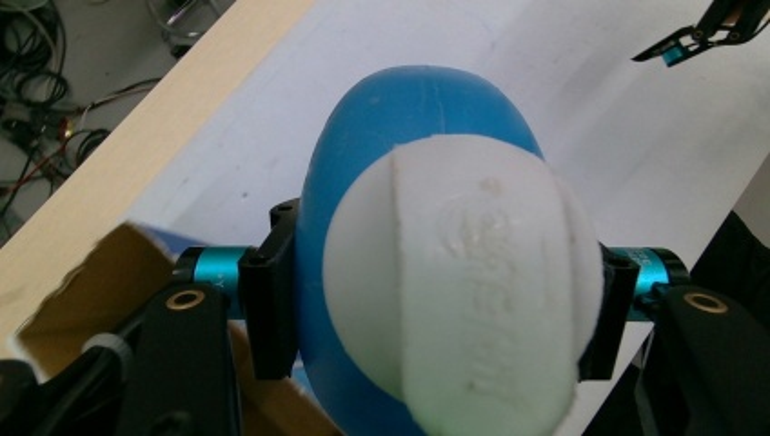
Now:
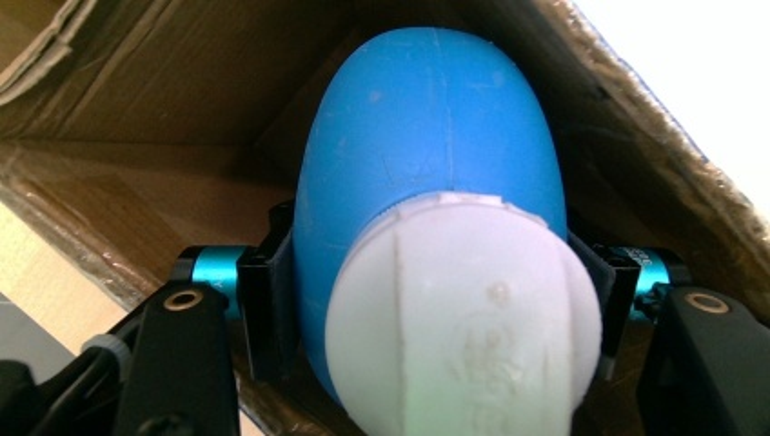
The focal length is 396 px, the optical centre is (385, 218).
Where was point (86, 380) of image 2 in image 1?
on the gripper
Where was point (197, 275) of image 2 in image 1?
on the gripper
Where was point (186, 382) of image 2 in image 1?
on the gripper
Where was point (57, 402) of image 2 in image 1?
on the gripper
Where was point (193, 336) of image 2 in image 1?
on the gripper
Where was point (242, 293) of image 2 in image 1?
on the gripper
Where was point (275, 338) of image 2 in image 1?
on the gripper
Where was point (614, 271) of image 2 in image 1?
on the gripper
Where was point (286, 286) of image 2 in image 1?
on the gripper
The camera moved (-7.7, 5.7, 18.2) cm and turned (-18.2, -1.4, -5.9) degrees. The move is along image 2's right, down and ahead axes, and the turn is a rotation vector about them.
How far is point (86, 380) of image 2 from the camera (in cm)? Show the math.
Match in image 1: it moves with the camera, so can't triangulate
Depth by eye ≈ 6.2 cm
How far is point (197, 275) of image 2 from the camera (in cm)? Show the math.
Match in image 1: it moves with the camera, so can't triangulate
Depth by eye ≈ 7.8 cm
